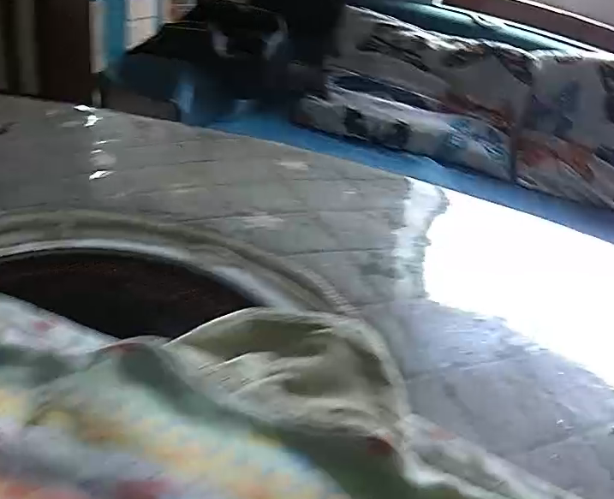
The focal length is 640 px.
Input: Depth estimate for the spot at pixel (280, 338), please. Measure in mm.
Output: Approx. 268 millimetres
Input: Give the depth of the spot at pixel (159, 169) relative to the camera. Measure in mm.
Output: Approx. 463 millimetres
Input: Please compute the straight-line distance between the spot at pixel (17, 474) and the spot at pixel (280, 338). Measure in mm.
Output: Approx. 124 millimetres
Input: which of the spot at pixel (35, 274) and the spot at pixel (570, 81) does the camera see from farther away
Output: The spot at pixel (570, 81)
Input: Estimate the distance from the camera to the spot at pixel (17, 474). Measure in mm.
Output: Approx. 180 millimetres
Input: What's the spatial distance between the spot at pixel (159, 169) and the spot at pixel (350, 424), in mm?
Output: Approx. 298 millimetres
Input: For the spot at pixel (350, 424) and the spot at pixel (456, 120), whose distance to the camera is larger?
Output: The spot at pixel (456, 120)
